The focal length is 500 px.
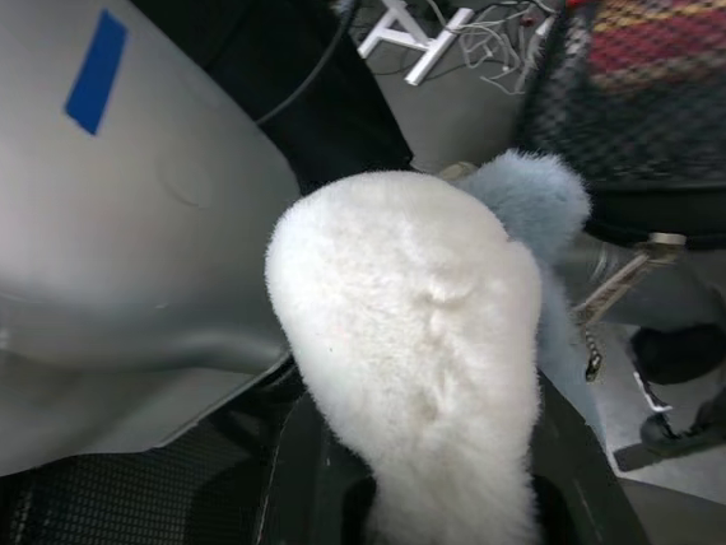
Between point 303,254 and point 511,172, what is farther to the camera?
point 511,172

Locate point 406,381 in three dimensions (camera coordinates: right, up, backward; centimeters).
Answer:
(0.5, -1.3, -6.0)

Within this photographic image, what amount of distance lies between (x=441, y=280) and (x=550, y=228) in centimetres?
5.1

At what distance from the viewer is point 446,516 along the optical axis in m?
0.057

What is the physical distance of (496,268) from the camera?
0.215ft

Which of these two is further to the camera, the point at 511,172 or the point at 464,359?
the point at 511,172

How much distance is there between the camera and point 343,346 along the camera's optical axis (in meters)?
0.063

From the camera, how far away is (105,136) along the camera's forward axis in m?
0.139

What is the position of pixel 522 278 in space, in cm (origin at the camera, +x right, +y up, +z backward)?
(2.2, -0.1, -6.8)

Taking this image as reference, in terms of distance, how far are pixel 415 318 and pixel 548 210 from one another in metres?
0.054

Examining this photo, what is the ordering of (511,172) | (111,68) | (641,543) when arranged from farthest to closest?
(111,68)
(511,172)
(641,543)

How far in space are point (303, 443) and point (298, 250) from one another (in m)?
0.025

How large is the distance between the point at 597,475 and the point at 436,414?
0.022 meters

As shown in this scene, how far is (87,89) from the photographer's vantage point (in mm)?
141

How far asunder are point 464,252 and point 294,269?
0.022 meters

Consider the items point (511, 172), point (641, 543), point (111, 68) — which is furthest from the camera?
point (111, 68)

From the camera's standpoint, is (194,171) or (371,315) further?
(194,171)

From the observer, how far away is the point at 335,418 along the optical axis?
6.3 cm

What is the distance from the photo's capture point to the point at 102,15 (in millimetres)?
159

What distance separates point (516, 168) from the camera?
104 millimetres

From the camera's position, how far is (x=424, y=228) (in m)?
0.065

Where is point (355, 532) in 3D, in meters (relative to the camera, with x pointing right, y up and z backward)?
(-0.001, -0.032, -0.060)
